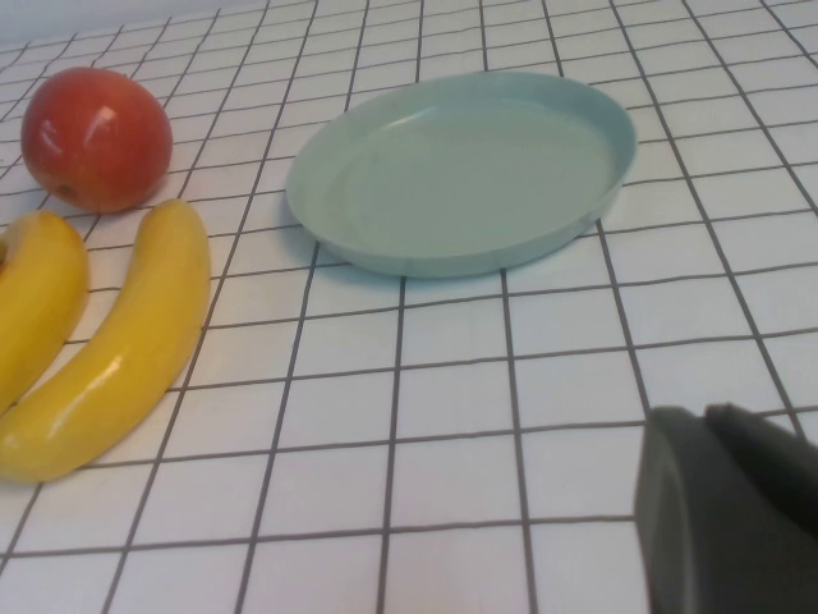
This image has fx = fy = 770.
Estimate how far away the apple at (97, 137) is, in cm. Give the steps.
Physical size ≈ 8.9 cm
Opposite edges: (66, 199), (127, 78)
Size in pixels = √((127 − 66)² + (199 − 78)²) = 136 px
Depth = focal length × physical size ÷ size in pixels = 770 × 8.9 ÷ 136 = 50.4 cm
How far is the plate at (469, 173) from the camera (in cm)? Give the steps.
Physical size ≈ 20.6 cm
Opposite edges: (292, 209), (635, 141)
Size in pixels = √((635 − 292)² + (209 − 141)²) = 350 px
Depth = focal length × physical size ÷ size in pixels = 770 × 20.6 ÷ 350 = 45.3 cm
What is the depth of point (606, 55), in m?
0.596
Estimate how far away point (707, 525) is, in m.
0.082
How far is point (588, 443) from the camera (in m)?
0.311
